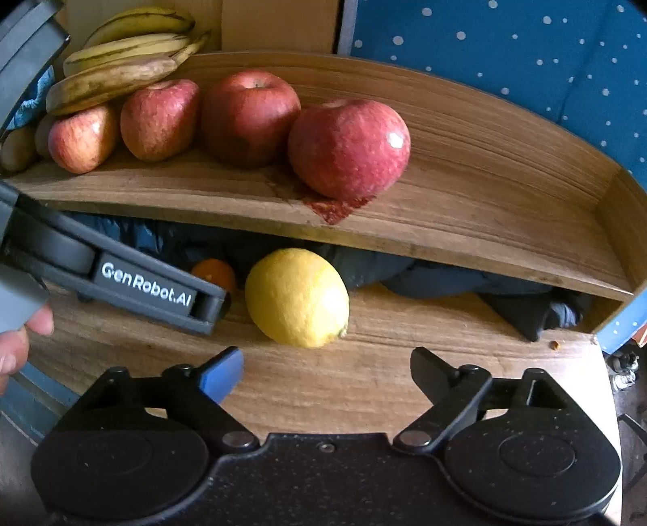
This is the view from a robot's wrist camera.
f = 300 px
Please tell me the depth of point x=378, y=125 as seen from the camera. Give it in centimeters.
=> About 13.7 centimeters
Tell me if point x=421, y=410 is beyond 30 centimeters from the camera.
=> No
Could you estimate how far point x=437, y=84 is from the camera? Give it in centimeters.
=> About 17.7 centimeters
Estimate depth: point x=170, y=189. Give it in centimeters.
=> About 16.9 centimeters
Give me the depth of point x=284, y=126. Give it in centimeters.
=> About 16.2 centimeters
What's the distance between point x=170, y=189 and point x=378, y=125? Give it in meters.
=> About 0.132 meters
